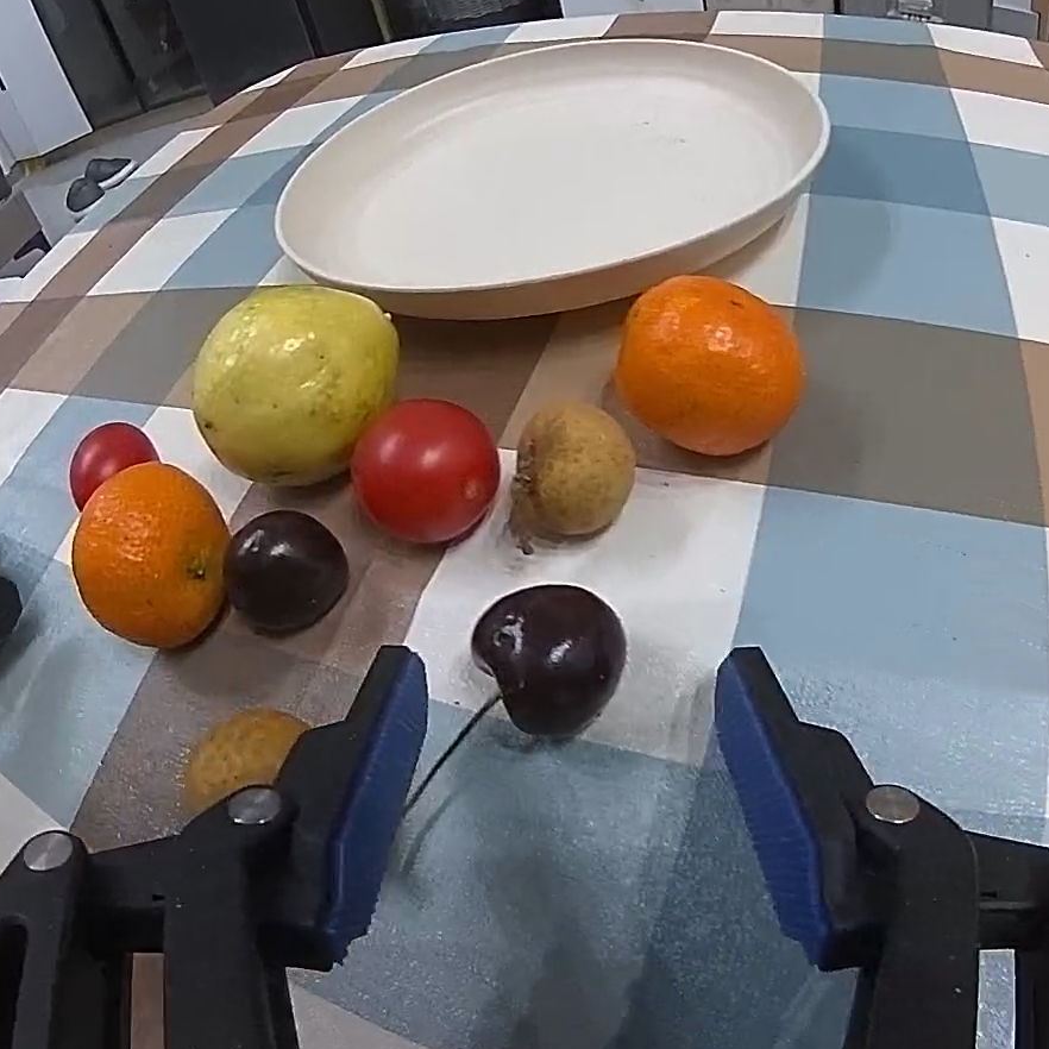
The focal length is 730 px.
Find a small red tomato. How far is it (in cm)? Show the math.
Location: (424, 468)
Edge pixels: (375, 522), (479, 418)
Size in the image = sqrt((479 - 375)^2 + (522 - 418)^2) = 147 px
True size: about 3.1 cm
Distance = focal length * true size / size in the image = 730 * 3.1 / 147 = 15.4 cm
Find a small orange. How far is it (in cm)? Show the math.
Location: (708, 371)
Edge pixels: (624, 324), (793, 408)
Size in the image = sqrt((793 - 624)^2 + (408 - 324)^2) = 189 px
True size: about 4.0 cm
Distance = focal length * true size / size in the image = 730 * 4.0 / 189 = 15.4 cm
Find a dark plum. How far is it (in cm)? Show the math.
Location: (548, 645)
Edge pixels: (519, 591), (594, 719)
Size in the image = sqrt((594 - 519)^2 + (719 - 591)^2) = 148 px
True size: about 2.6 cm
Distance = focal length * true size / size in the image = 730 * 2.6 / 148 = 12.8 cm
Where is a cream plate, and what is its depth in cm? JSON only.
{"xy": [569, 173], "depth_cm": 25.6}
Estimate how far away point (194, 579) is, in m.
0.143
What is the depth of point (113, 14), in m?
1.813
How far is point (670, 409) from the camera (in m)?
0.148
